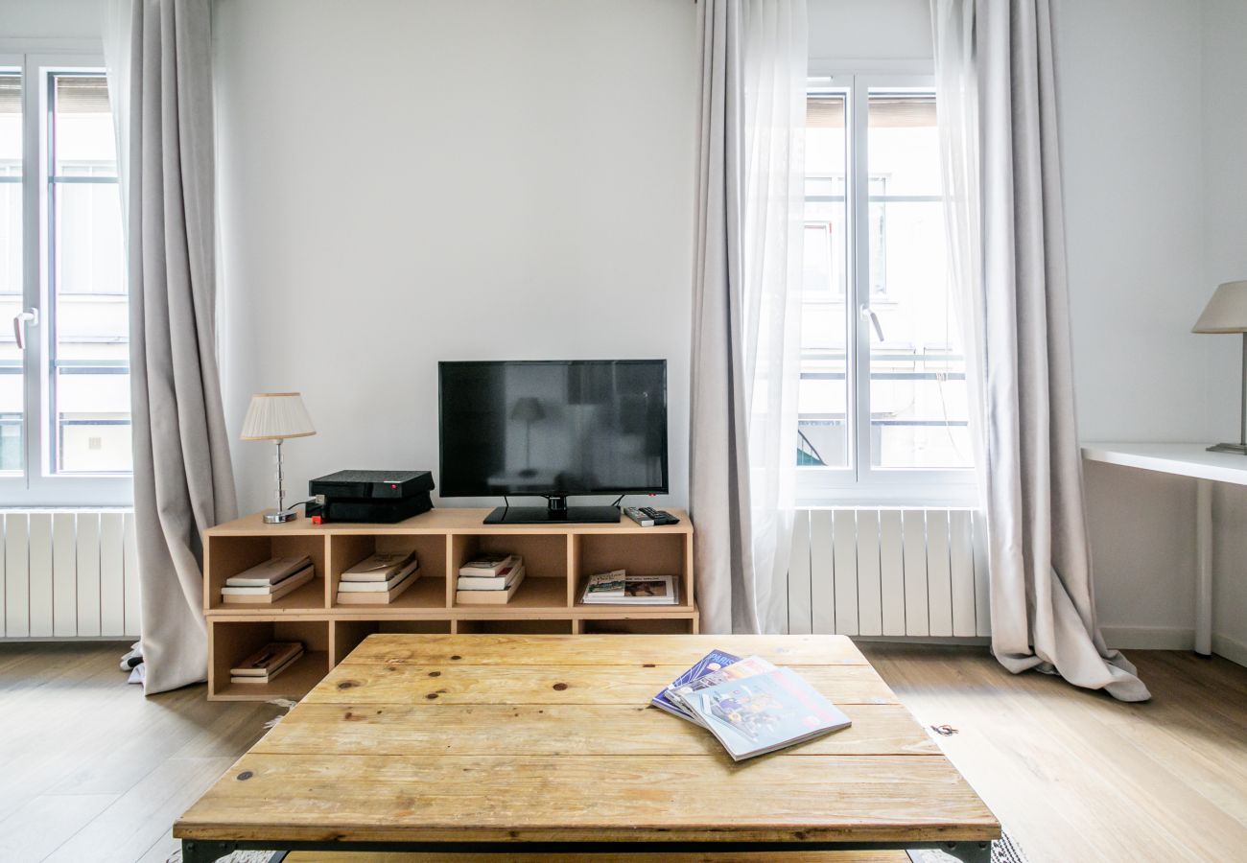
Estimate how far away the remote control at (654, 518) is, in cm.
208.8
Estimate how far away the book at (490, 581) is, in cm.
204.7
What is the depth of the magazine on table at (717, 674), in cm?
124.5
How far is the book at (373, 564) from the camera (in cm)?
212.5
